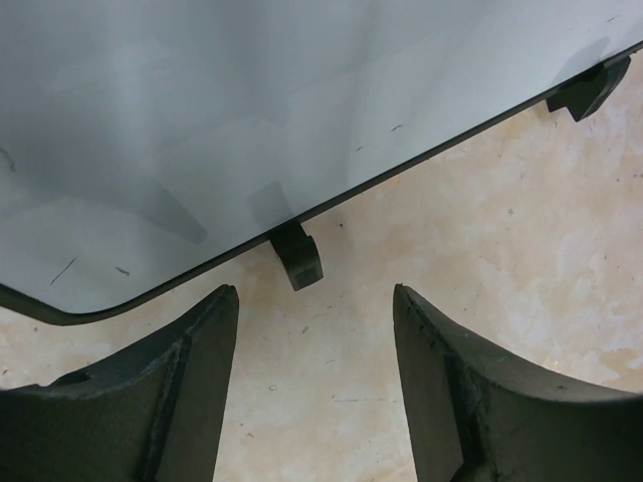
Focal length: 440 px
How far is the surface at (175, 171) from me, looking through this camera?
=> Estimated at 0.097 m.
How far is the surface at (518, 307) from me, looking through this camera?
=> Estimated at 0.226 m.
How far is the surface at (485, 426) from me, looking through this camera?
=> Estimated at 0.065 m.
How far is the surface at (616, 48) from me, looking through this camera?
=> Estimated at 0.182 m.
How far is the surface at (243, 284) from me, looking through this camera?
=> Estimated at 0.179 m.
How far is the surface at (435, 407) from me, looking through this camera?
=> Estimated at 0.093 m.
